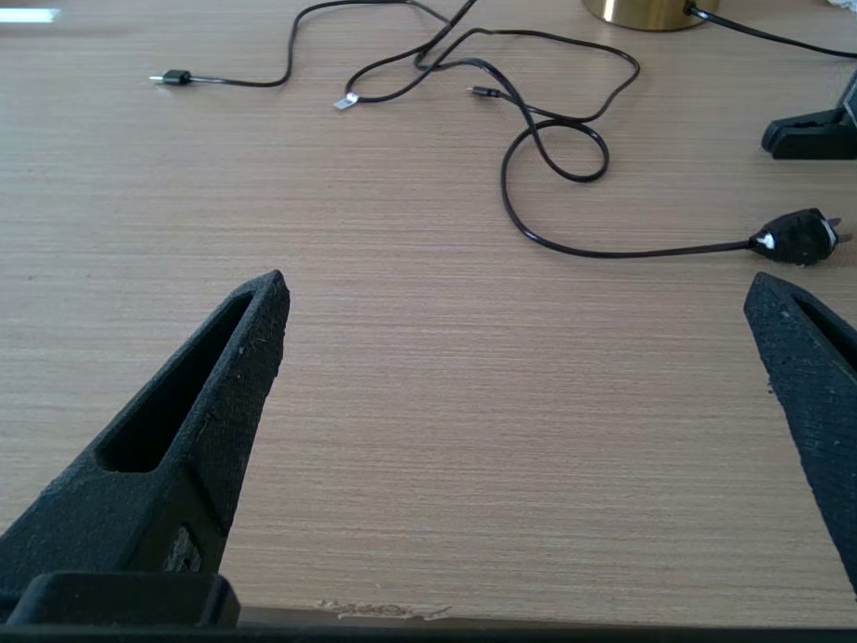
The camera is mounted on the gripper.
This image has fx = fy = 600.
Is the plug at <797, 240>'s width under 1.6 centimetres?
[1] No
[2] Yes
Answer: [1]
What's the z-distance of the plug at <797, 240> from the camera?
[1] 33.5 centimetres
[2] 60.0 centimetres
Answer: [1]
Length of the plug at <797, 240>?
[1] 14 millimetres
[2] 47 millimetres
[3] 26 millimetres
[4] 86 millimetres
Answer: [2]
